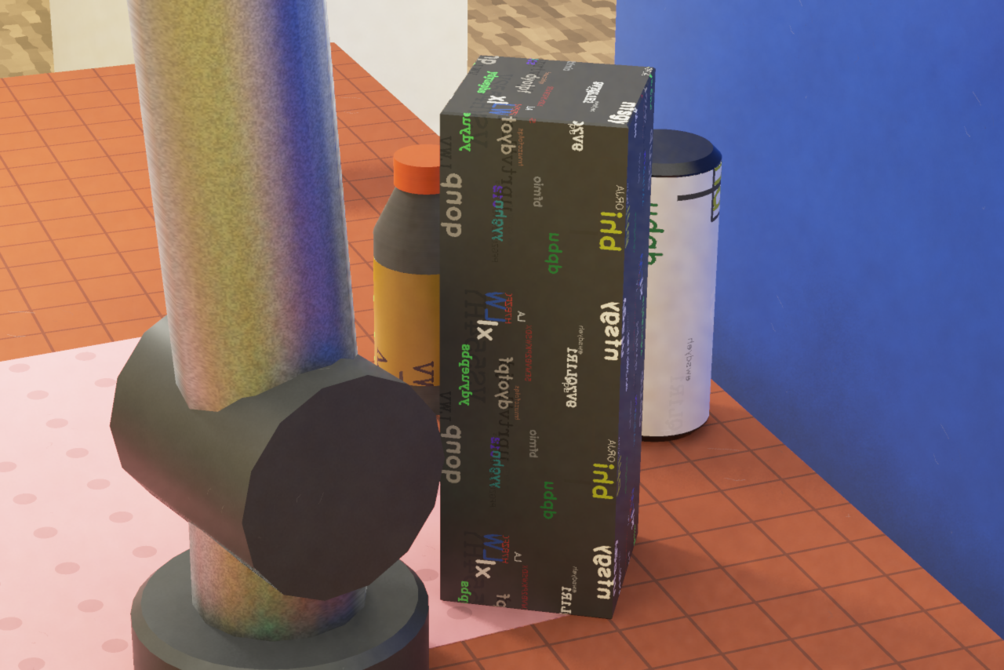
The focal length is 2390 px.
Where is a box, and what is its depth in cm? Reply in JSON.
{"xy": [543, 330], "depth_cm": 89.4}
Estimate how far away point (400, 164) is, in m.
1.069
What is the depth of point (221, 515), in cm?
81.5
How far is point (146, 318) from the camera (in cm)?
120.1
